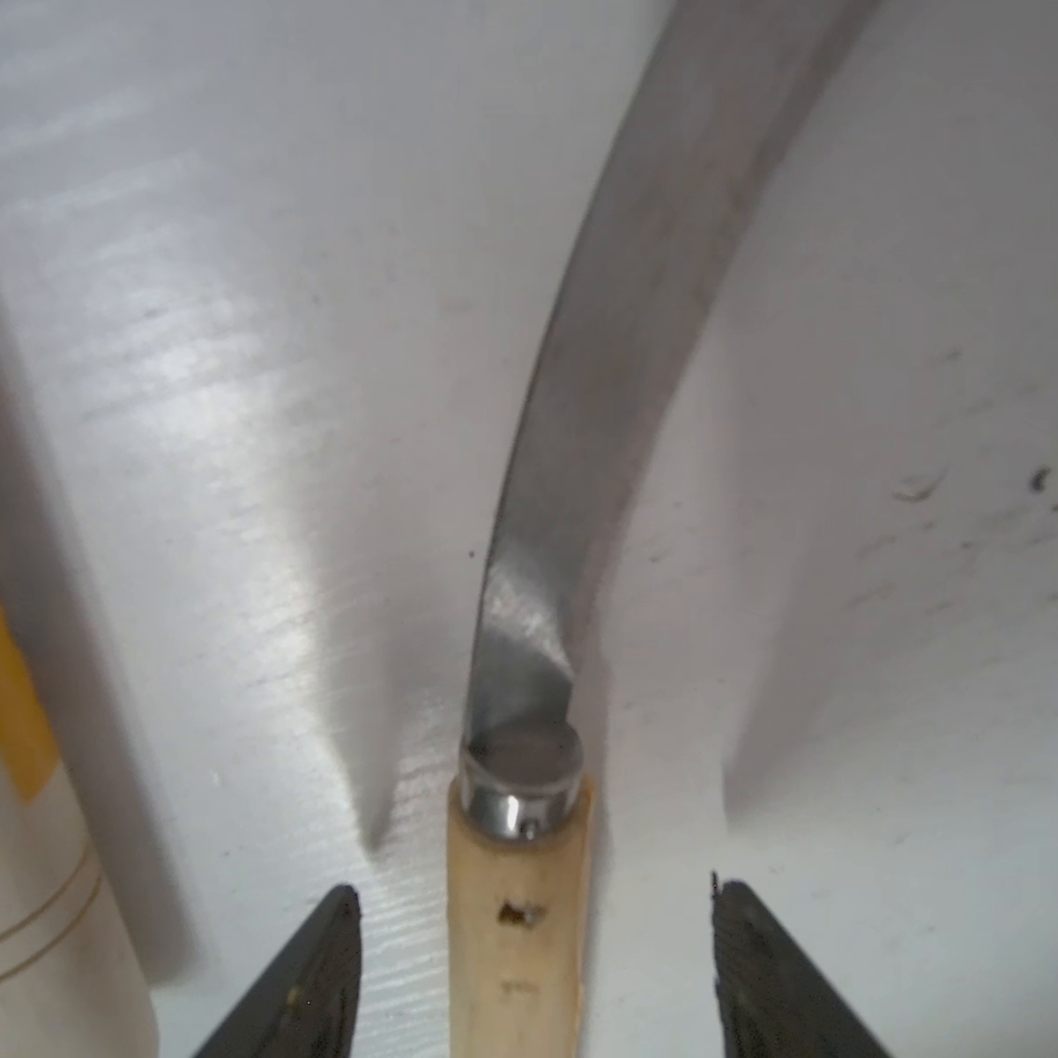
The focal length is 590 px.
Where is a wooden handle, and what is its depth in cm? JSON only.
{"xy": [513, 887], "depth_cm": 7.9}
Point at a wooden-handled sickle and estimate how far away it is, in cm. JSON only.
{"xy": [525, 747], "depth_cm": 8.3}
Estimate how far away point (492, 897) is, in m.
0.08
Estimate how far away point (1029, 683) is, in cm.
9.8
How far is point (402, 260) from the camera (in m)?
0.07
